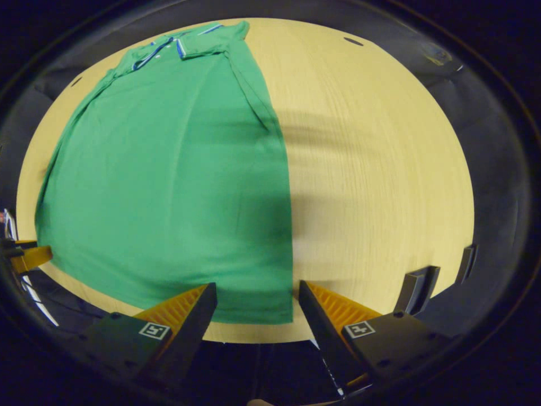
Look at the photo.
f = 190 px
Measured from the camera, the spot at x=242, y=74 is 167 mm away.
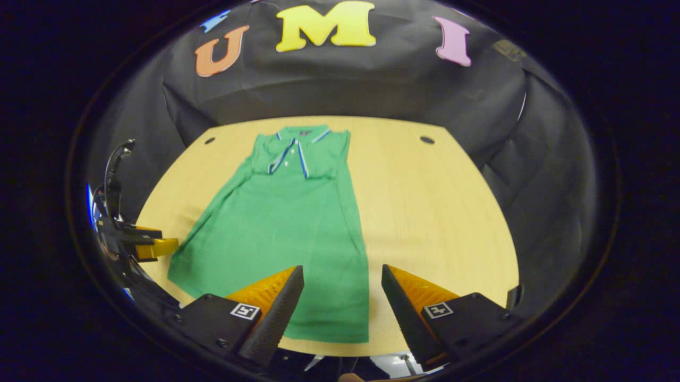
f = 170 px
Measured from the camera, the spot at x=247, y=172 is 386 mm away.
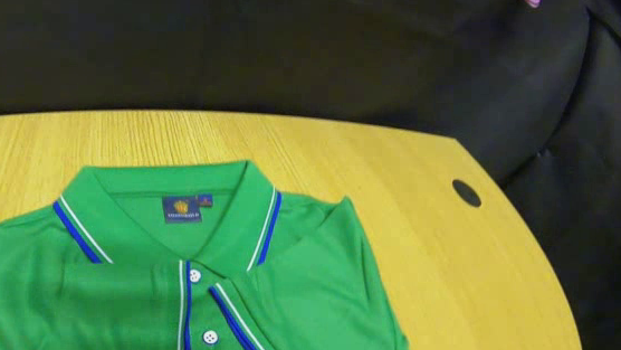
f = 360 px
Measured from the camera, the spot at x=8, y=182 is 202 mm away.
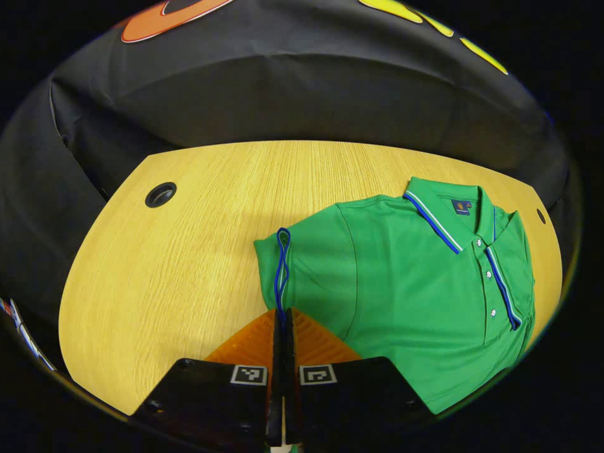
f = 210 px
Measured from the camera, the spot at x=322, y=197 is 226 mm away.
